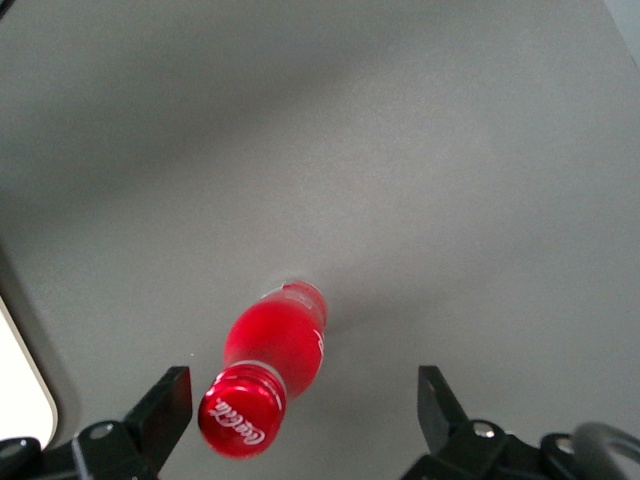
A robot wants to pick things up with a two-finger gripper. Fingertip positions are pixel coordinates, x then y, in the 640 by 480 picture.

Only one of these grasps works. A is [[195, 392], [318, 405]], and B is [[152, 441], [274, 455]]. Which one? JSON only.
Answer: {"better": "A", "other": "slips"}

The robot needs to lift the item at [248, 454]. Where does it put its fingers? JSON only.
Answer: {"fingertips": [[201, 354], [312, 415]]}

